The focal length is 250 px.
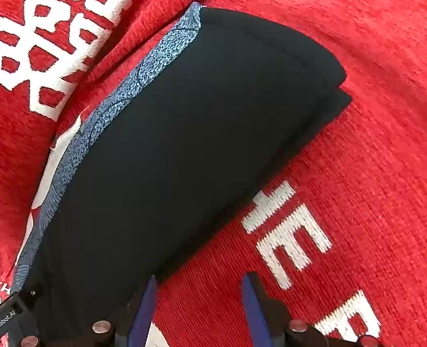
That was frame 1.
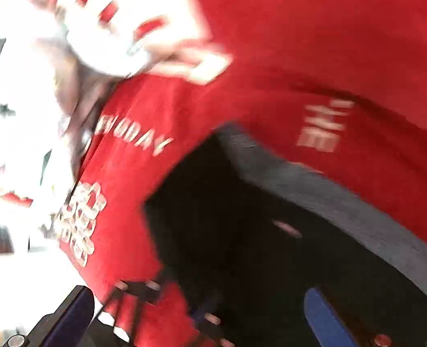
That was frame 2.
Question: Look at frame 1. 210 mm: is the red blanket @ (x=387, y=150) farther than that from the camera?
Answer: No.

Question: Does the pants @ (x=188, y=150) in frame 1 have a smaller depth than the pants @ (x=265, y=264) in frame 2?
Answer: Yes.

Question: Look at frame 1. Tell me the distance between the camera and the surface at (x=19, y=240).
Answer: 295 mm.

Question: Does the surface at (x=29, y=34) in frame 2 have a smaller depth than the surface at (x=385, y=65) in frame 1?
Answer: No.

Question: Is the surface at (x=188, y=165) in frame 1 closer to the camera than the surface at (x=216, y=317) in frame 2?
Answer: Yes.

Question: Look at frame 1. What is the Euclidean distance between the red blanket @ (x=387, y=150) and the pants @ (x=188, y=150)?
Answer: 113 mm.

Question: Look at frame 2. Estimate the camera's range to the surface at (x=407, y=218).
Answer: 189 mm.

